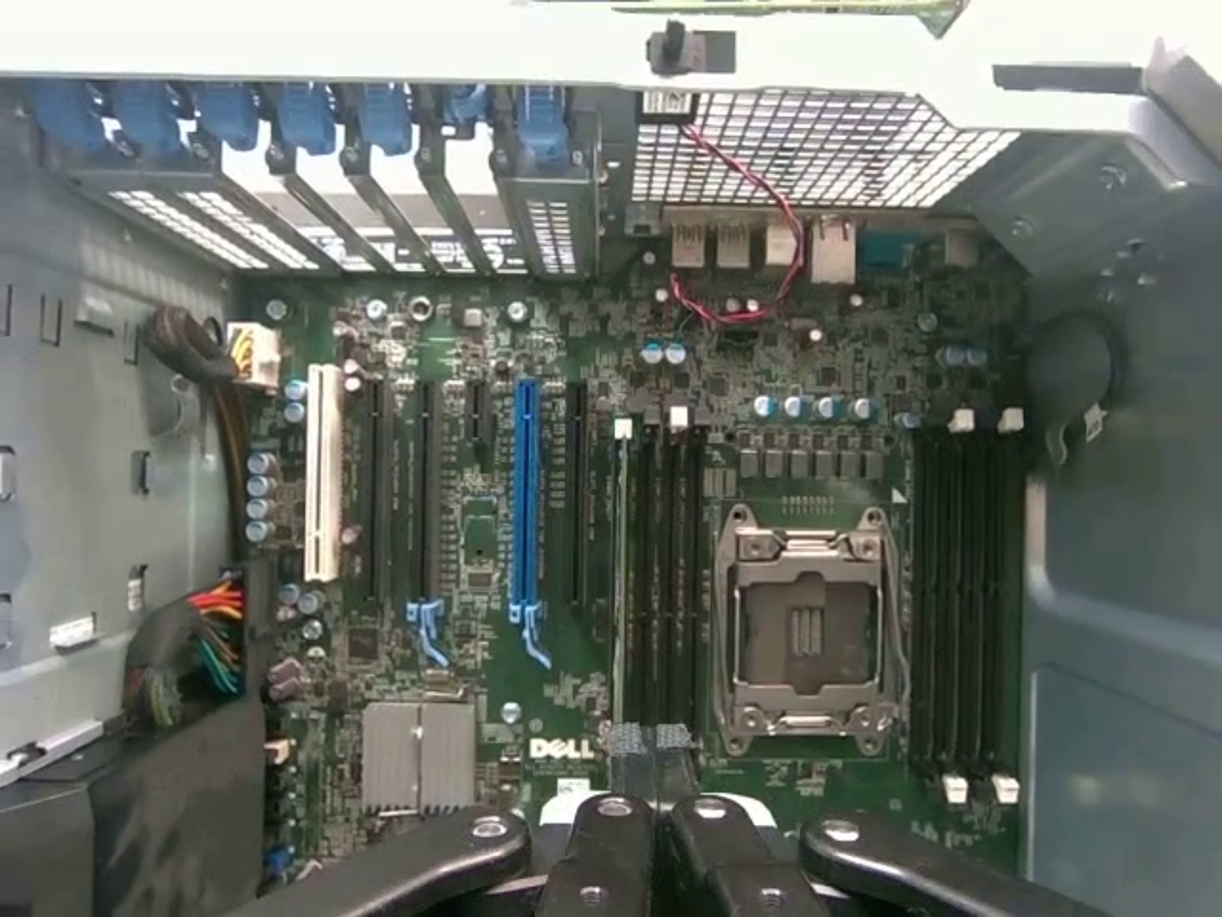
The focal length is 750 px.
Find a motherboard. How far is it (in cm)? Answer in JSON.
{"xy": [600, 507], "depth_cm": 31.2}
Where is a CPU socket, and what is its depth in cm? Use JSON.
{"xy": [804, 600], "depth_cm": 30.9}
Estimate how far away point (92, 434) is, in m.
0.227
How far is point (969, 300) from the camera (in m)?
0.315
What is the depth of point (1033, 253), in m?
0.255
